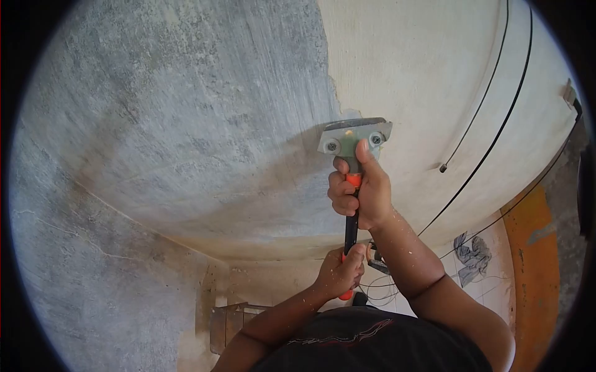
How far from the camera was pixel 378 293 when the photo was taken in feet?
3.96

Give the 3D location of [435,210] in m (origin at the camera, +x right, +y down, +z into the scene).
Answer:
(0.458, 0.064, 0.535)

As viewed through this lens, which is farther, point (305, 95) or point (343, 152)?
point (343, 152)

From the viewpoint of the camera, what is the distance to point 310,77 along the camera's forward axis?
0.587 feet

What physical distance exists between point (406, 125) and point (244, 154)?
249mm

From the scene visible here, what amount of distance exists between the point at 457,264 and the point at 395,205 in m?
1.48

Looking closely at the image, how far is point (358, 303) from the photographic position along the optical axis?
3.876 ft

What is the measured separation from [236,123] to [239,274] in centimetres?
138.5

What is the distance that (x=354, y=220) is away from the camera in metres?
0.27

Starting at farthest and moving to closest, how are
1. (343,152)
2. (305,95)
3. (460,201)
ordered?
(460,201)
(343,152)
(305,95)

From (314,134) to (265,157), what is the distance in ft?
0.30

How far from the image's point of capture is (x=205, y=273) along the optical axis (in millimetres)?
1075

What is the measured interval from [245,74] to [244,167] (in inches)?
6.89

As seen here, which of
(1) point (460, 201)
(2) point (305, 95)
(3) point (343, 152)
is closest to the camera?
(2) point (305, 95)

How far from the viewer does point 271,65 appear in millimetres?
164

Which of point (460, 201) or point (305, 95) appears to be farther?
point (460, 201)

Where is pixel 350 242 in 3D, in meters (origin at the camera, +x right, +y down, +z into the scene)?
(0.076, 0.078, 0.286)

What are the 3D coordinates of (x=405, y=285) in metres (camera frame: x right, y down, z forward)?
(0.191, 0.172, 0.285)

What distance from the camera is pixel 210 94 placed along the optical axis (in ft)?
0.61

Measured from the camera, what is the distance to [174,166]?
11.82 inches

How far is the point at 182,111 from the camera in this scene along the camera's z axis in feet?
0.66

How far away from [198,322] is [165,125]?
1.22 meters
